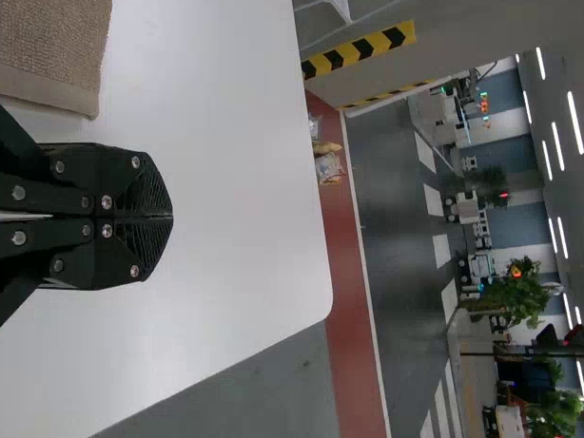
Q1. Along the optical axis, what's the offset from the spot at pixel (225, 292) to the spot at pixel (205, 400)?
[A] 3.4ft [B] 6.4ft [C] 1.8ft [D] 1.0ft
A1. [A]

Q2. Along the optical axis, what's the offset from the spot at pixel (311, 124) to the spot at pixel (347, 196)?
[A] 1.7ft [B] 2.7ft
A2. [B]

Q3. Along the optical axis, what's the offset from the spot at pixel (204, 144) to the spot at pixel (298, 327)?
[A] 0.4ft [B] 0.2ft [C] 0.3ft [D] 0.1ft
A3. [C]

Q4. How far does the spot at pixel (508, 37) lie from the point of view of this shot?
[A] 3.8ft [B] 7.3ft [C] 14.2ft [D] 27.5ft
A4. [B]

Q5. distance from the spot at pixel (298, 327) to the spot at pixel (347, 196)?
[A] 13.1ft [B] 19.6ft [C] 5.8ft [D] 8.7ft
A5. [D]

